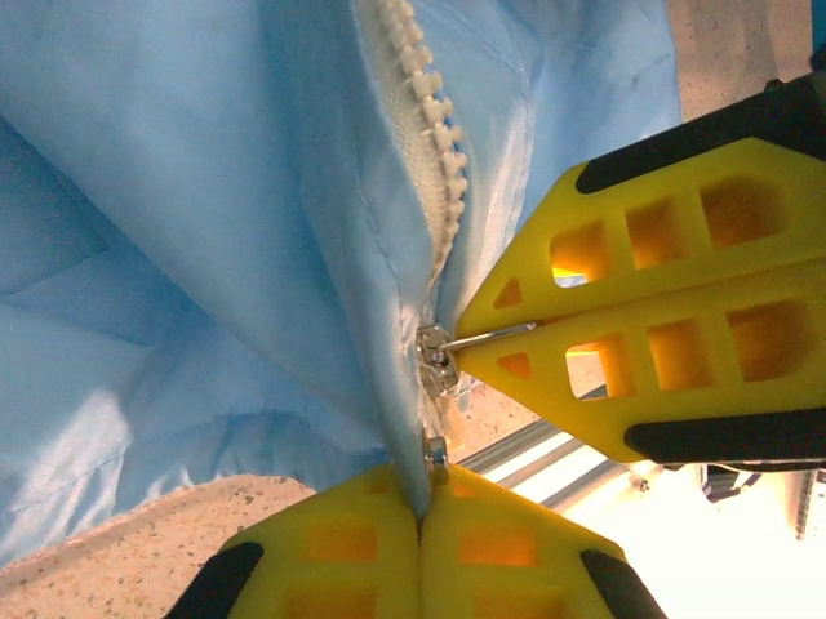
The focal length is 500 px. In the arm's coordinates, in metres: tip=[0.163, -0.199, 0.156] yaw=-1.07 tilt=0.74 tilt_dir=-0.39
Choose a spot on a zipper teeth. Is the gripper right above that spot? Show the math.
Zipper teeth: pixel (417, 103)
Spot straight below the gripper: (225, 381)
Offset right in the picture ≈ 0.005 m
Offset up in the picture ≈ 0.075 m
Picture right, in the arm's axes = (cos(yaw), sin(yaw)) = (cos(-1.07), sin(-1.07)) = (0.480, -0.877)
Picture up, in the arm's axes = (-sin(yaw), cos(yaw)) = (0.877, 0.480)
Move = offset right * picture right + offset up * picture up = 0.005 * (0.480, -0.877) + 0.075 * (0.877, 0.480) = (0.068, 0.032) m
Goal = tip + move = (0.163, -0.199) + (0.068, 0.032) = (0.231, -0.167) m
Distance to move = sqrt(0.068^2 + 0.032^2) = 0.075 m
Lined up (within 0.02 m)? 0.075 >= 0.02, so no
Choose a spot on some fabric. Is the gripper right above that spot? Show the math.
Fabric: pixel (136, 381)
Spot straight below the gripper: (225, 381)
Offset right in the picture ≈ -0.033 m
Offset up in the picture ≈ 0.003 m
Picture right, in the arm's axes = (cos(yaw), sin(yaw)) = (cos(-1.07), sin(-1.07)) = (0.480, -0.877)
Picture up, in the arm's axes = (-sin(yaw), cos(yaw)) = (0.877, 0.480)
Move = offset right * picture right + offset up * picture up = -0.033 * (0.480, -0.877) + 0.003 * (0.877, 0.480) = (-0.013, 0.030) m
Goal = tip + move = (0.163, -0.199) + (-0.013, 0.030) = (0.150, -0.169) m
Distance to move = sqrt((-0.013)^2 + 0.030^2) = 0.033 m
Lined up (within 0.02 m)? 0.033 >= 0.02, so no
